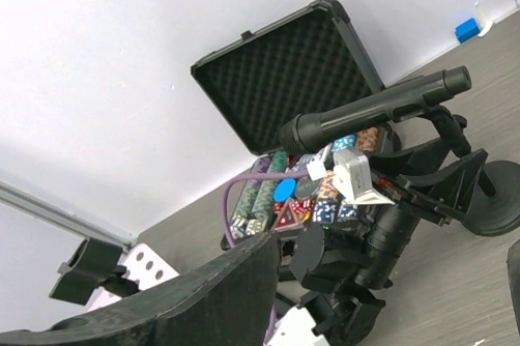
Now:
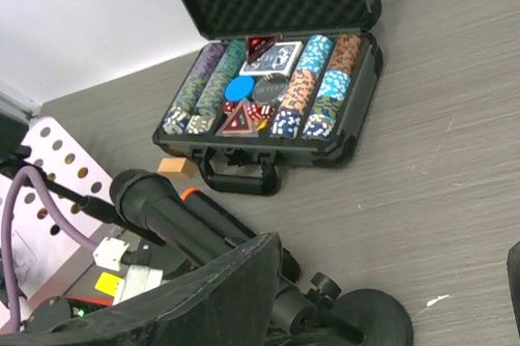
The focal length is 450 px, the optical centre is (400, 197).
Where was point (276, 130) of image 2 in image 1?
[315, 218]
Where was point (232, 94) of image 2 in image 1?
[279, 196]
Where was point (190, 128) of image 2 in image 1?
[248, 231]
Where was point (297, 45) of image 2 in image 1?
[328, 145]
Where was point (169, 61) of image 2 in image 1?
[231, 180]
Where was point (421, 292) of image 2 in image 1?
[459, 341]
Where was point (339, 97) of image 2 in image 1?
hidden
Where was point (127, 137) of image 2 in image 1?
[203, 249]
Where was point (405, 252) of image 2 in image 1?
[441, 306]
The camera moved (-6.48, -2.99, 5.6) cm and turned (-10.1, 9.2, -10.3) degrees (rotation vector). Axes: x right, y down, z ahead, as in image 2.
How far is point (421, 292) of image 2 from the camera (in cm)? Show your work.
In image 1: (459, 341)
Lens distortion: small
With the camera's turn undone = (459, 341) rotated by (10.1, -9.2, 10.3) degrees = (367, 259)
Parallax in x = 367 - 421 = -54 px
Pixels from centre = 367 - 400 = -33 px
Depth = (focal length * move right - pixels from centre * move ahead) / parallax = (450 * (-6.48) - (-33) * 5.6) / (-54) = (-2916 - (-184.8)) / (-54) = -2731.2 / (-54) = 50.6 cm
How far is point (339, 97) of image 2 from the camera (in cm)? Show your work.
In image 1: hidden, so can't triangulate
Depth by eye ~ 60.2 cm
